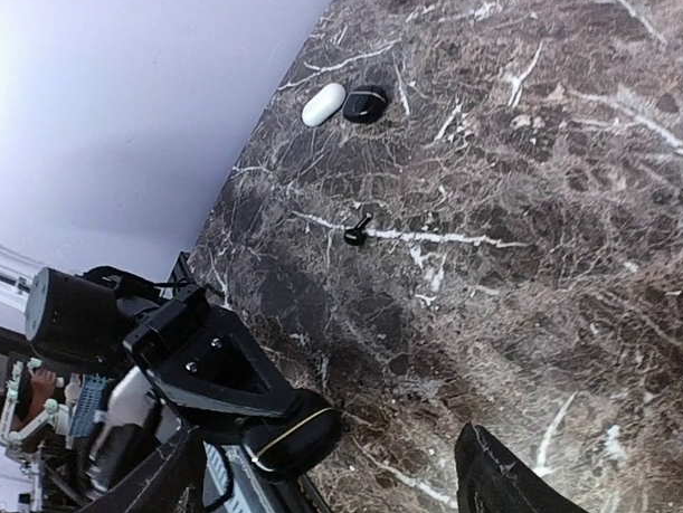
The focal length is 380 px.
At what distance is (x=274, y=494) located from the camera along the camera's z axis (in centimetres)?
30.3

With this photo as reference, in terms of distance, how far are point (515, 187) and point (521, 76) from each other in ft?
0.34

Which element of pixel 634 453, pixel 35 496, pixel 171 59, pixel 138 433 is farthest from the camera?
pixel 35 496

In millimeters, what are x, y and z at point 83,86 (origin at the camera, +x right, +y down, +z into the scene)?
(-427, -284, 493)

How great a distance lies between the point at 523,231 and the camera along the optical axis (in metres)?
0.23

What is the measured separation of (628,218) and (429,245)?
14.4 cm

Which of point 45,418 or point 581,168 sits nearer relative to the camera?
point 581,168

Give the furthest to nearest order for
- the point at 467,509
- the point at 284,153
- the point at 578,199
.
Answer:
the point at 284,153 > the point at 578,199 > the point at 467,509

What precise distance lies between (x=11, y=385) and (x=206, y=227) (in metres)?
1.02

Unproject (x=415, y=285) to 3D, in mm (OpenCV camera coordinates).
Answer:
(55, 21, 279)

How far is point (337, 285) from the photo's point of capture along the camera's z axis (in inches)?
13.46

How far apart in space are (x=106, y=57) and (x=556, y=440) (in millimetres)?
742

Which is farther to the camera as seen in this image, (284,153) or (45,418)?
(45,418)

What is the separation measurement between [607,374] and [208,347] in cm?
22.3

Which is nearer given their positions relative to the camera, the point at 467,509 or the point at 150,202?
the point at 467,509

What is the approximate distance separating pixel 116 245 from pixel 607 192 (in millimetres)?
713

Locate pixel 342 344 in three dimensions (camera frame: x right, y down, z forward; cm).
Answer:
(0.1, 7.3, 31.2)

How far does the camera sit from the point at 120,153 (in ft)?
1.87

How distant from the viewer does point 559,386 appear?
180 millimetres

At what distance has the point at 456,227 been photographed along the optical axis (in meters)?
0.27

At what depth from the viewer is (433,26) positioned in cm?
36.7

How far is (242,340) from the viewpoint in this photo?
0.21 m

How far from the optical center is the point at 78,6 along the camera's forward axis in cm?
43.3
